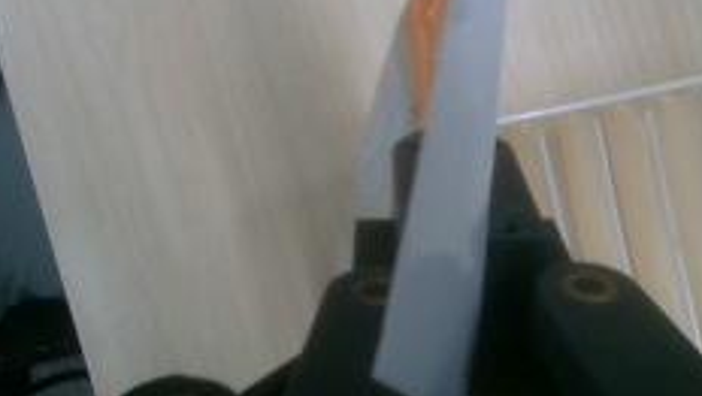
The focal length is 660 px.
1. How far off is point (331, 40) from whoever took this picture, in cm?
34.9 cm.
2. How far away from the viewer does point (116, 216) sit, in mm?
It's 354 mm away.
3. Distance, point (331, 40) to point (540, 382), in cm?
~29.8 cm
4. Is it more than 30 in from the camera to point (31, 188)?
Nope
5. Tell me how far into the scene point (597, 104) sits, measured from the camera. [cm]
The camera is 29.3 cm from point (597, 104).
